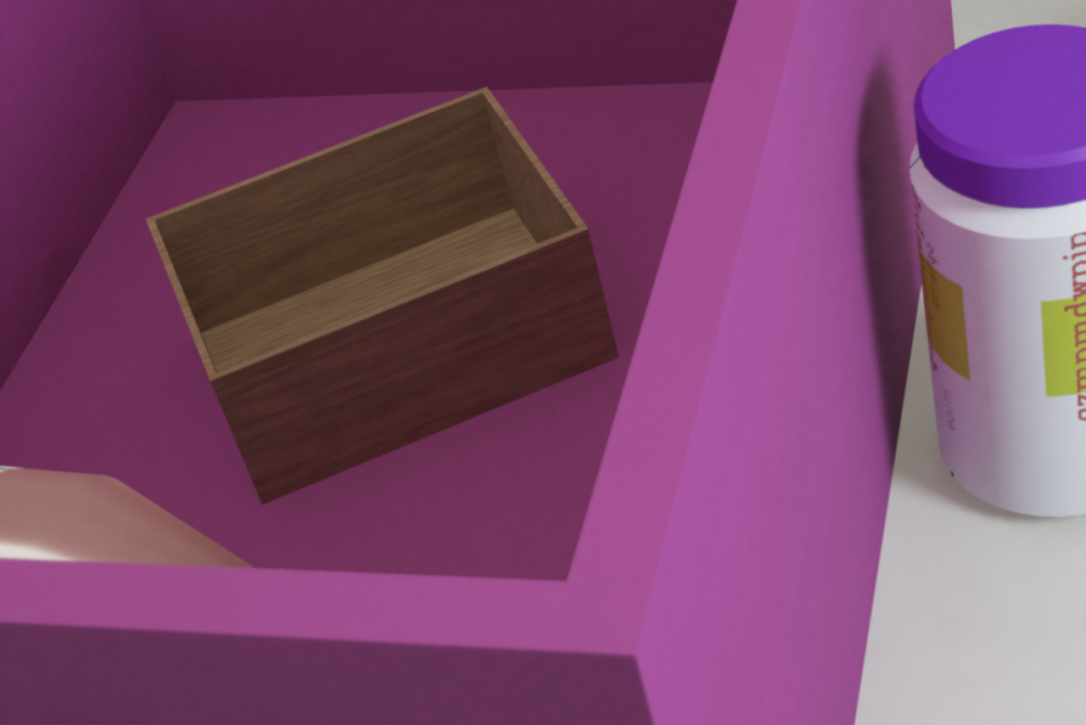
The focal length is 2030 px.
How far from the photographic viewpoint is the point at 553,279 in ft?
1.889

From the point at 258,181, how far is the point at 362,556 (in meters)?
0.130

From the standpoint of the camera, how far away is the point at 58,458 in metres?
0.619

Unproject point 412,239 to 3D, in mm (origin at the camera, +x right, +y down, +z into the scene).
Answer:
(-42, -40, 655)

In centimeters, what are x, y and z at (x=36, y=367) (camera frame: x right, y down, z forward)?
(-16.3, 0.2, 65.6)

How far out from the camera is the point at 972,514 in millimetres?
531

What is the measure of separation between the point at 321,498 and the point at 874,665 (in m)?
0.170

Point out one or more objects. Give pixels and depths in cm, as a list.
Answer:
- tray (371, 255): 65.3 cm

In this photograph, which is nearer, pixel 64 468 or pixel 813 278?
pixel 813 278

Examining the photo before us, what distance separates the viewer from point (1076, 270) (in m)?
0.464

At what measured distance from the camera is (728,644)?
1.163ft

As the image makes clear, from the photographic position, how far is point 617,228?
2.126 feet

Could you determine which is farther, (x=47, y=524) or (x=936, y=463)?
(x=936, y=463)

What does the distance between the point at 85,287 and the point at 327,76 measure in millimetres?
121

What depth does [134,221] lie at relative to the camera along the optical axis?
0.707 metres

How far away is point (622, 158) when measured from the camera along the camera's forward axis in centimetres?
67.6

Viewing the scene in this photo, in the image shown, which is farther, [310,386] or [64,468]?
[64,468]
